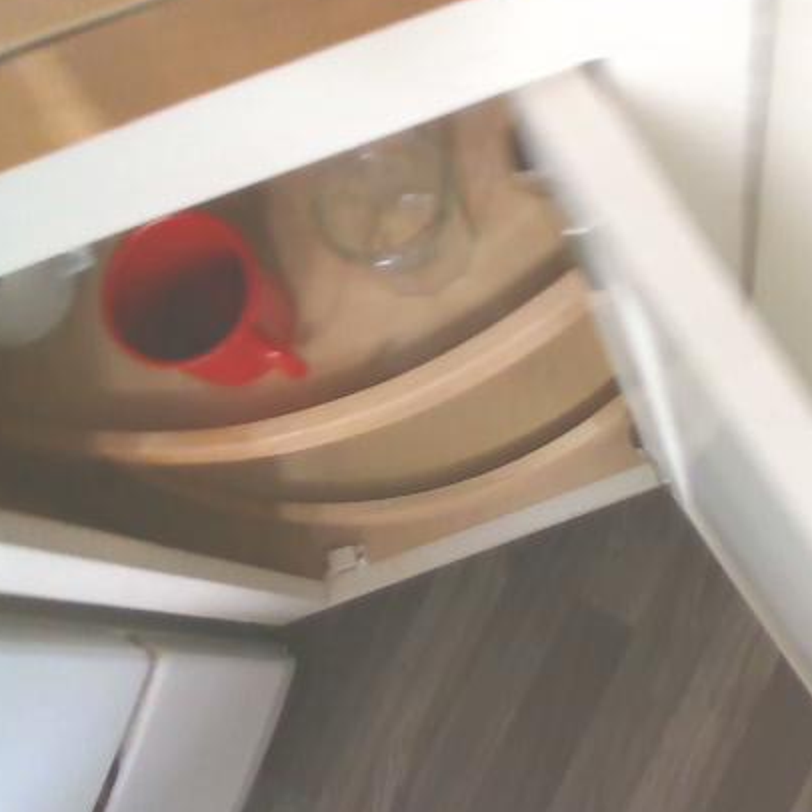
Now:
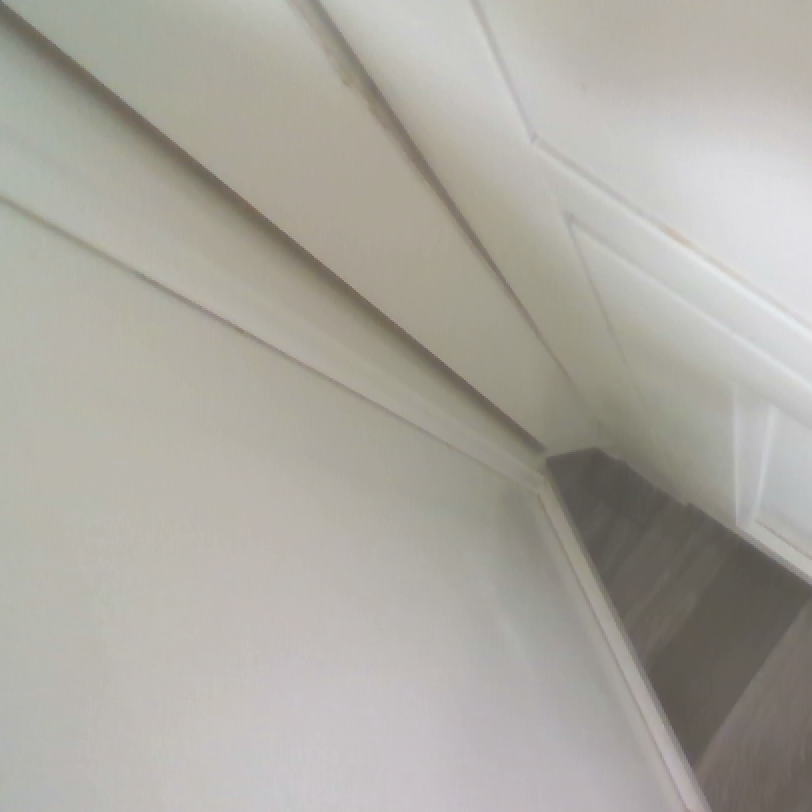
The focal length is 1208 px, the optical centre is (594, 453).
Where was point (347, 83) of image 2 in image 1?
[733, 198]
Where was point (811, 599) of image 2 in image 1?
out of view
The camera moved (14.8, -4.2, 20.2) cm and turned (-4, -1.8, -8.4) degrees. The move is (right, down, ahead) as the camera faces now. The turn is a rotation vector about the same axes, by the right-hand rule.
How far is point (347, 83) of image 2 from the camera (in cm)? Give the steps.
In image 1: (733, 198)
Lens distortion: small
With the camera's turn undone = (733, 198) rotated by (4, 1.8, 8.4) degrees = (817, 134)
Parallax in x = 817 - 347 = 470 px
Pixels from centre = 817 - 594 = 223 px
Depth = (focal length × move right - pixels from centre × move ahead) / parallax = (1208 × 14.8 - 223 × 20.2) / 470 = (17878.4 - 4504.6) / 470 = 13373.8 / 470 = 28.5 cm
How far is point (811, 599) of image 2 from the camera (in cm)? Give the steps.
In image 1: out of view, so can't triangulate
Depth ≈ 90.2 cm
